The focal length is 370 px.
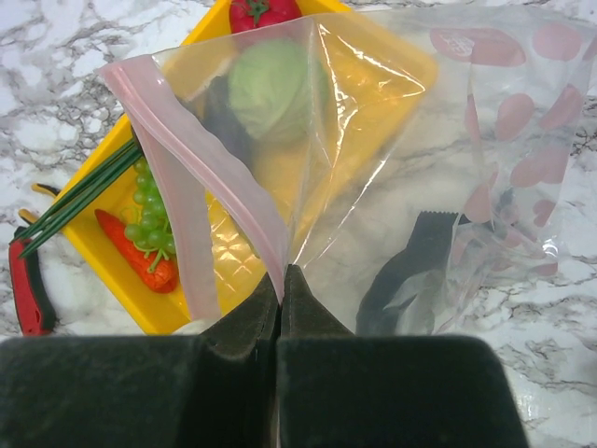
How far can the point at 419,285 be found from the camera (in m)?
0.345

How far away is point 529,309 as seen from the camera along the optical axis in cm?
33.2

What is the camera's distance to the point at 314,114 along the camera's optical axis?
1.238 feet

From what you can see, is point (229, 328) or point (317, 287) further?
point (317, 287)

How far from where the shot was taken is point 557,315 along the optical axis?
326 millimetres

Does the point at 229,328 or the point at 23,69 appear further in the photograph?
the point at 23,69

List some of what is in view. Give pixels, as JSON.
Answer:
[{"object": "clear zip-top bag", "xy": [420, 140]}]

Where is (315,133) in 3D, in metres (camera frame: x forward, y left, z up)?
(0.380, -0.015, 0.095)

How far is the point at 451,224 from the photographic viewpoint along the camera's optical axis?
0.349 meters

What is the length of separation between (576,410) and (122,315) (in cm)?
46.9

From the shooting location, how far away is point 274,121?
0.358m

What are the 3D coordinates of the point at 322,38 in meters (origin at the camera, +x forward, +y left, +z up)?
(0.390, -0.023, 0.200)

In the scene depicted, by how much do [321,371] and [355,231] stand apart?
13.36 inches

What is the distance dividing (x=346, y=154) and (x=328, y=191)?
0.043 m

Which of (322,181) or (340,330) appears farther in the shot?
(322,181)

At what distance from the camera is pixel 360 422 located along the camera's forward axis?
0.029 m

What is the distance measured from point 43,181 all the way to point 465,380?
0.600 m

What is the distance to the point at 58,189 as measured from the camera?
48.9 centimetres
